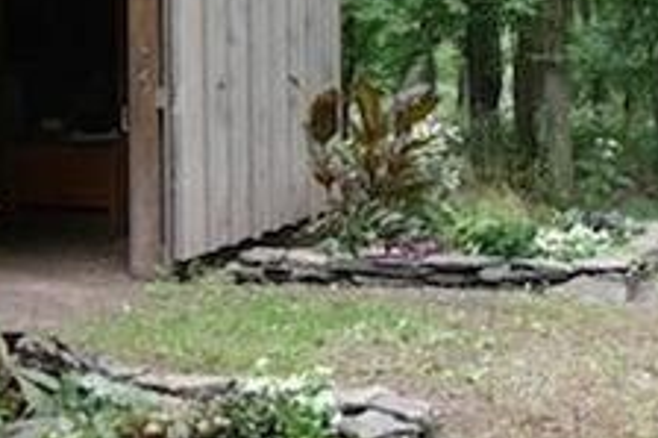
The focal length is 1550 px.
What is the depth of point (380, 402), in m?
4.23
